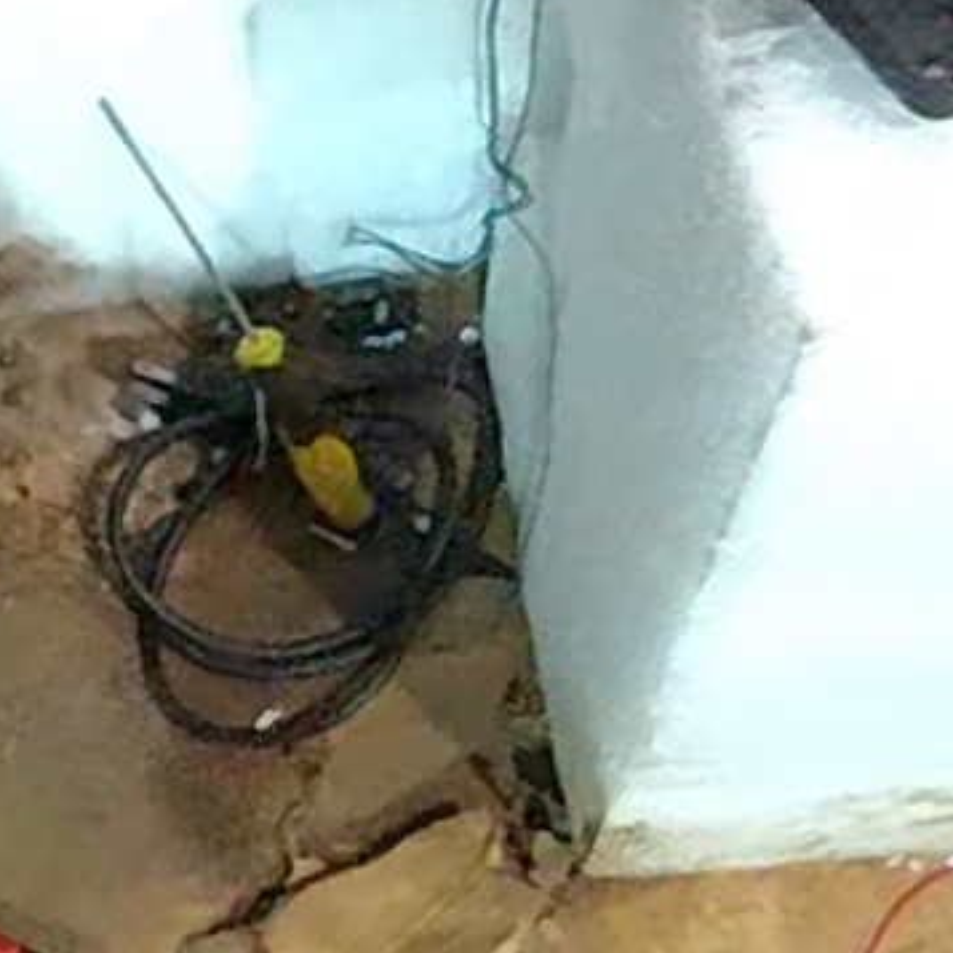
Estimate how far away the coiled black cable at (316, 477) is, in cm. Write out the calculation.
Edges: (295, 281), (295, 745)
Physical size ≈ 17.5 cm
Apparent size = 745 - 281 = 464 px
Focal length ≈ 1530 px
Depth = focal length · physical size / apparent size = 1530 · 17.5 / 464 = 57.7 cm
